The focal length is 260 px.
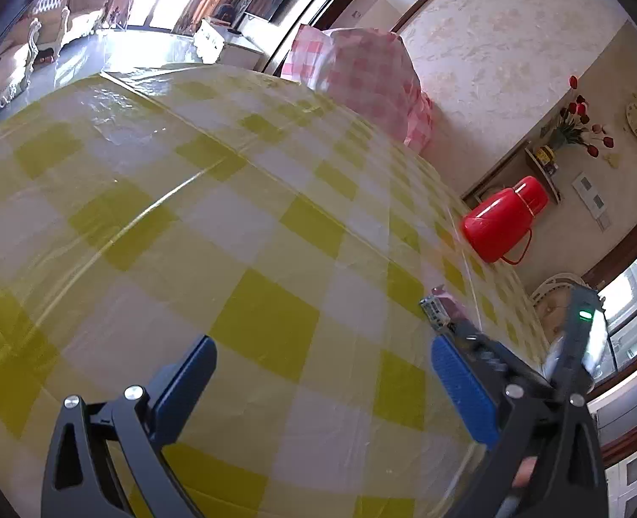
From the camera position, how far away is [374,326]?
0.643 ft

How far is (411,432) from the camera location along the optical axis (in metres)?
0.151

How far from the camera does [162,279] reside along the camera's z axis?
0.402ft

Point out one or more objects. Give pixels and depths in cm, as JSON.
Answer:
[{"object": "flask", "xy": [502, 217], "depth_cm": 48.1}]

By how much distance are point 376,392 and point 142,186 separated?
0.213 meters

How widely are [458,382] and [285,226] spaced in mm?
164

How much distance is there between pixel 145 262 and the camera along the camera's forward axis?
0.121 m

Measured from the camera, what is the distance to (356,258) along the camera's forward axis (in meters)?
0.235

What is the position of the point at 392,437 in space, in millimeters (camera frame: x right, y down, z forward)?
(49, 119, 140)

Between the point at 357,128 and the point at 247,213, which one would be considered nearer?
the point at 247,213

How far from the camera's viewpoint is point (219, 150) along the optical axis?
21.5 centimetres

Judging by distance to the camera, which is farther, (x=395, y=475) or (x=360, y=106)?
(x=360, y=106)

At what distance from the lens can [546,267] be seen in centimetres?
100.0

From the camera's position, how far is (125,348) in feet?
0.299

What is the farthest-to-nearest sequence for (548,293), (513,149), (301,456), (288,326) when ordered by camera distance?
(548,293) > (513,149) > (288,326) > (301,456)

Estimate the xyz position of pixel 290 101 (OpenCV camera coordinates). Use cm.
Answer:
(-5.3, -28.5, 41.2)

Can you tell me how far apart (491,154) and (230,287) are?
1229mm

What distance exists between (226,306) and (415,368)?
0.515 feet
